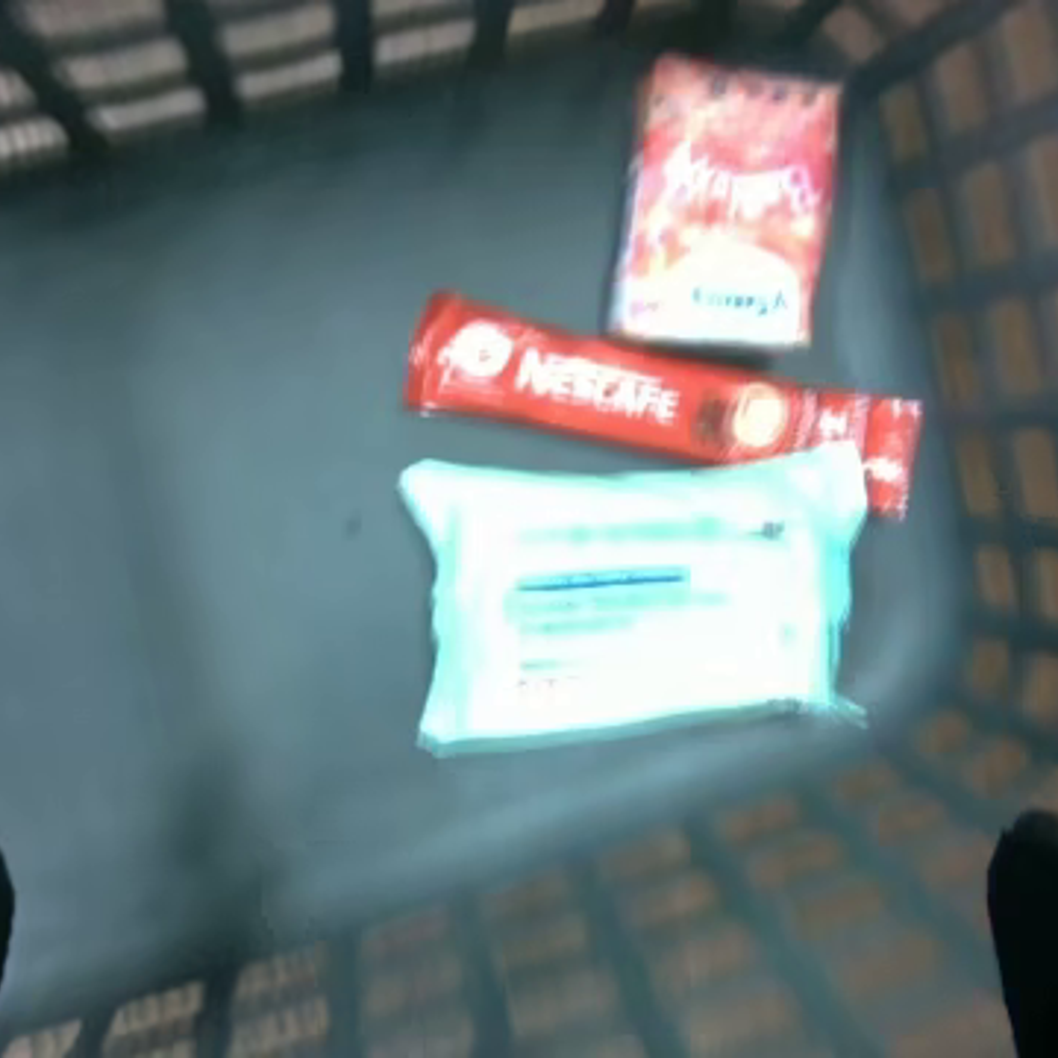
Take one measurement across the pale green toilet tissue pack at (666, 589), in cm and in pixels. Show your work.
Physical size ≈ 12.7 cm
Endpoints: (433, 608), (846, 575)
Size in pixels = √((846 - 433)² + (608 - 575)²) = 414 px
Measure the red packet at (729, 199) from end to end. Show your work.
Physical size ≈ 7.6 cm
Endpoints: (708, 343), (749, 73)
Size in pixels = √((749 - 708)² + (343 - 73)²) = 273 px
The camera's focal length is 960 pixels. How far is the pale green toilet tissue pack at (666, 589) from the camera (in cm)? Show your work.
Distance = focal length · physical size / size in pixels = 960 · 12.7 / 414 = 29.4 cm
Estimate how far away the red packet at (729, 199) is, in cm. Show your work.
Distance = focal length · physical size / size in pixels = 960 · 7.6 / 273 = 26.7 cm
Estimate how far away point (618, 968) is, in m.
0.236
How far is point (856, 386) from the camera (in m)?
0.290
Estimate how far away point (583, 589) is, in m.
0.282
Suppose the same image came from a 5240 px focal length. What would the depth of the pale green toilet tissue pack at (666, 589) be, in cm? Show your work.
Distance = focal length · physical size / size in pixels = 5240 · 12.7 / 414 = 160.7 cm
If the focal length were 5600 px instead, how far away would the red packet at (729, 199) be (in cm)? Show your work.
Distance = focal length · physical size / size in pixels = 5600 · 7.6 / 273 = 155.9 cm
